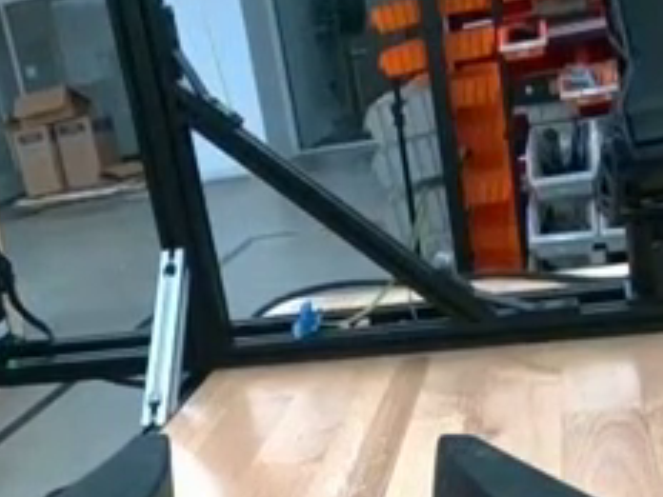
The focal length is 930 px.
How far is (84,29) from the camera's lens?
446.9 centimetres

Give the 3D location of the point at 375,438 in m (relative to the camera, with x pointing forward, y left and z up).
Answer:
(0.584, -0.026, -0.121)

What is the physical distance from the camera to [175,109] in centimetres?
71.9

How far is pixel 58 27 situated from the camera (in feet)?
14.60

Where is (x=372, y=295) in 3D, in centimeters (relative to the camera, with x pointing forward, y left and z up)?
(80.9, -3.2, -4.2)

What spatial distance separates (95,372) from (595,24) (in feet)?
5.76

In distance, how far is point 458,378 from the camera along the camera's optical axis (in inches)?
25.87

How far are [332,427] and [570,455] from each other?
0.16m

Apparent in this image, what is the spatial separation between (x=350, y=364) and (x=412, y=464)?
0.617 ft

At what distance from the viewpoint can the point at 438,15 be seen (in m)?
2.65

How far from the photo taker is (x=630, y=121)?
0.65 metres

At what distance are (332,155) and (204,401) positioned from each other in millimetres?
4188

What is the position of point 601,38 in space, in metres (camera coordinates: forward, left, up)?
(2.255, -0.609, 0.480)

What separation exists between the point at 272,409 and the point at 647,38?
35.9 cm

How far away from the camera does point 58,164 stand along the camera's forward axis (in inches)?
180.14

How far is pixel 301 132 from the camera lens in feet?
16.00

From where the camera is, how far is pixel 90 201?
467.1cm
